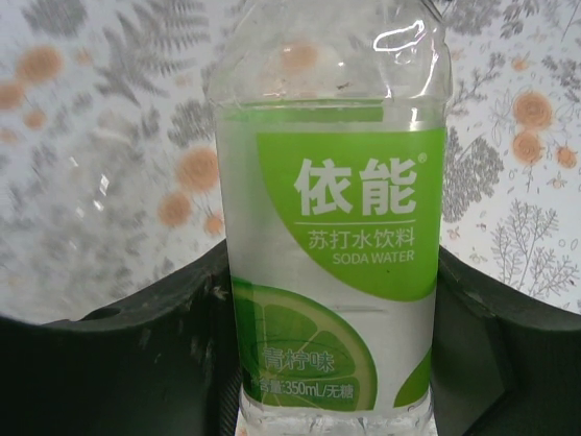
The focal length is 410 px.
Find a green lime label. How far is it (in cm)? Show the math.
Location: (305, 358)
Opposite edges: (239, 340), (368, 351)
Span in pixels = √((368 - 239)² + (351 - 340)²) = 129 px
Actual span ≈ 3.3 cm
Depth = focal length · actual span / span in pixels = 410 · 3.3 / 129 = 10.5 cm
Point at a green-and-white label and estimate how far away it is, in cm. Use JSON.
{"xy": [356, 195], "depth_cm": 8.6}
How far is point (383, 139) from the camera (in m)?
0.08
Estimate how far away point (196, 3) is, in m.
0.42
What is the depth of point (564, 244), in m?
0.37
